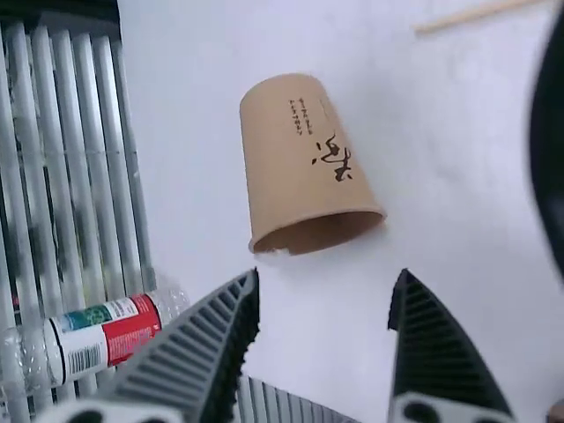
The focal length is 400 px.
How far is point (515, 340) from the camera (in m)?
0.180
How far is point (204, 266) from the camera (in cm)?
41.3
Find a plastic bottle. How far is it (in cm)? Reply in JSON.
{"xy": [48, 354], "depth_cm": 36.5}
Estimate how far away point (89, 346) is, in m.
0.378
